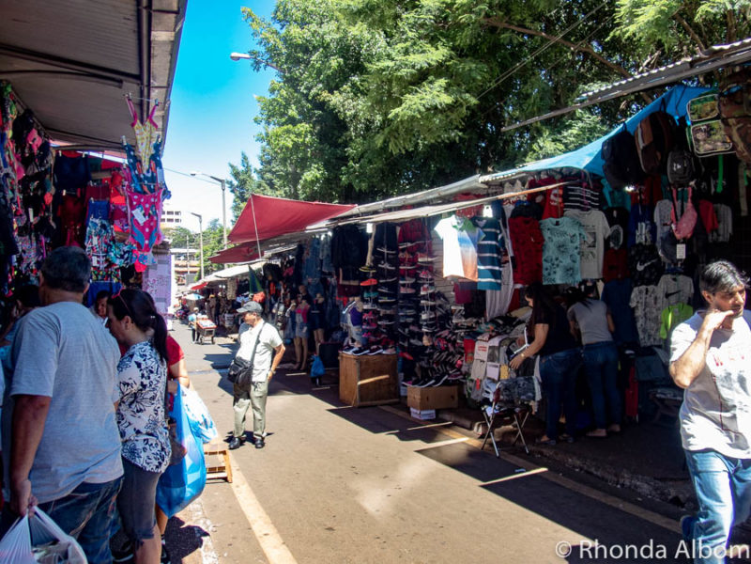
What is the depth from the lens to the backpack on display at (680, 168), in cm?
532.0
